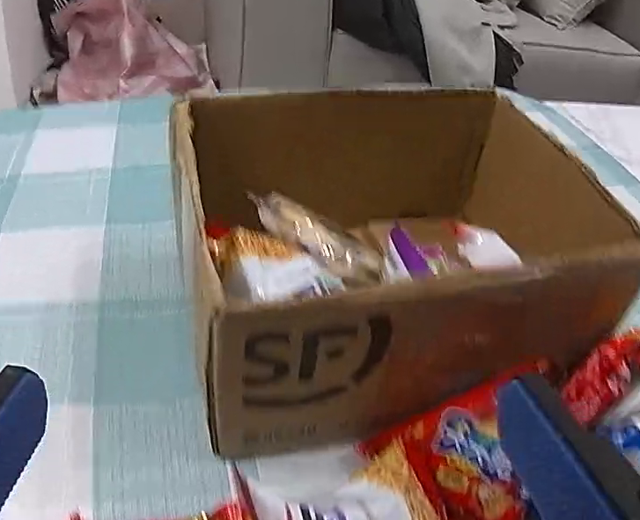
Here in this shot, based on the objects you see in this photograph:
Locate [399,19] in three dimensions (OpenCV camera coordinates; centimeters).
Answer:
(17.3, -49.6, 104.4)

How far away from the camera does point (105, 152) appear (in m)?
0.434

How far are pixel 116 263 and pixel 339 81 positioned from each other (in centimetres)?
90.4

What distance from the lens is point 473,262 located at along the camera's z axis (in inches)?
10.95

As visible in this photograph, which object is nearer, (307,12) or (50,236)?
(50,236)

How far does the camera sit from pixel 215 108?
0.905 ft

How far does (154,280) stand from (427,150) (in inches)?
7.41

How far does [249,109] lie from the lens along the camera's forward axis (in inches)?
11.06

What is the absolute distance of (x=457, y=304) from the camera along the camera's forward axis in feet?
0.633

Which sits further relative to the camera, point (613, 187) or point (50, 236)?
point (613, 187)

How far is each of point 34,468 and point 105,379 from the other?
0.064 metres

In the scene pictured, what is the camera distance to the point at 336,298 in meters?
0.177

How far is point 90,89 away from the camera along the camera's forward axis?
52.38 inches

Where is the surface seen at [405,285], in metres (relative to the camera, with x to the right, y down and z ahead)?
(0.029, 0.009, 0.185)

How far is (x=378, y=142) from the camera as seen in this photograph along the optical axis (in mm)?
315

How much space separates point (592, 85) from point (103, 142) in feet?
4.759

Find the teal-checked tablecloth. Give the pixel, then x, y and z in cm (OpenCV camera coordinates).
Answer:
(5, 229), at (-22.6, -1.9, 34.4)

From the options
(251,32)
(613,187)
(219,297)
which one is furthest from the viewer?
(251,32)
